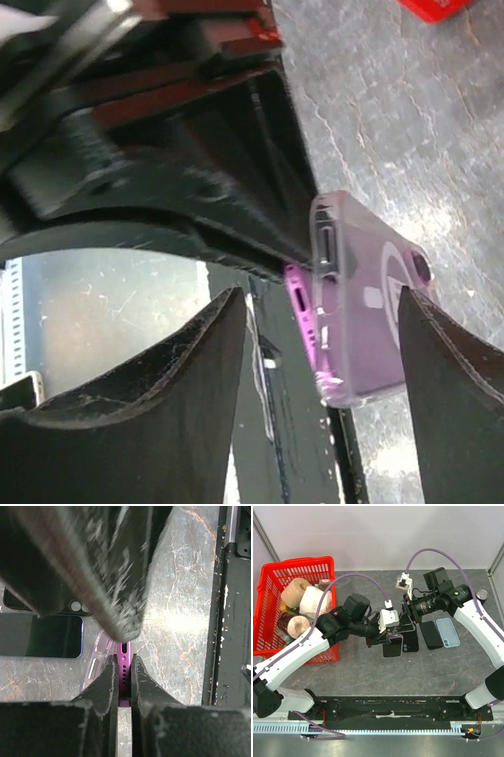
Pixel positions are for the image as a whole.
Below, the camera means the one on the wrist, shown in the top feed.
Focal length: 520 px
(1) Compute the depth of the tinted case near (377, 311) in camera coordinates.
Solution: 189mm
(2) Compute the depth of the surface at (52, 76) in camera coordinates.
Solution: 105mm
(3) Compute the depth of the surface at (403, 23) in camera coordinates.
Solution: 438mm
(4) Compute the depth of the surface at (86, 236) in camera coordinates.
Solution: 138mm
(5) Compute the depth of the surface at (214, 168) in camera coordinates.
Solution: 131mm
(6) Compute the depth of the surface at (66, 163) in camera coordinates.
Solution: 104mm
